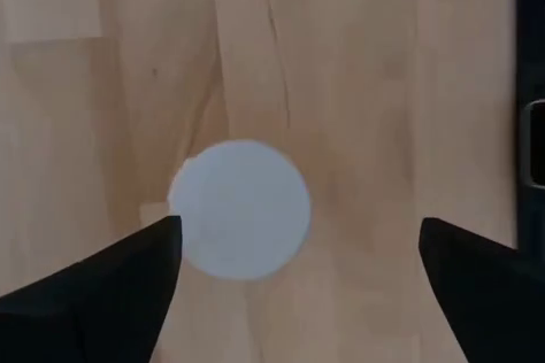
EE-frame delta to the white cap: left by 21 millimetres, then up by 5 millimetres, then forward by 10 millimetres
